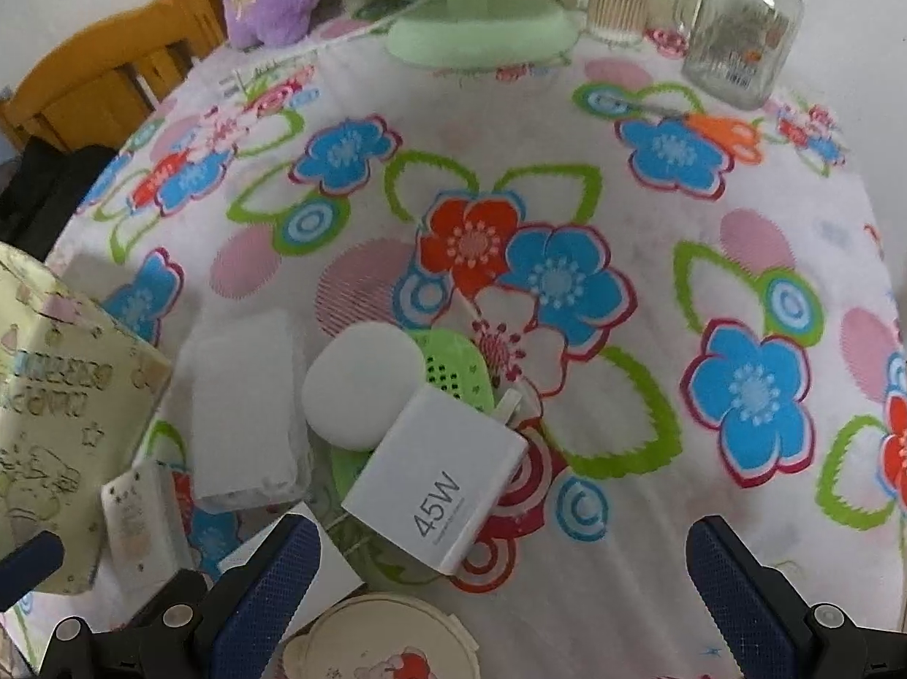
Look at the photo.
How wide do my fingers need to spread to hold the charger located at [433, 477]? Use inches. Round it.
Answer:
Looks like 2 in.
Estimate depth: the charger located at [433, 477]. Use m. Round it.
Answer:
I'd estimate 0.15 m.
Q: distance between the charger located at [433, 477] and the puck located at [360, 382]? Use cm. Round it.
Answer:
Somewhere around 5 cm.
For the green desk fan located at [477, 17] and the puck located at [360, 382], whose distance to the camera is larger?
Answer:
The green desk fan, by depth.
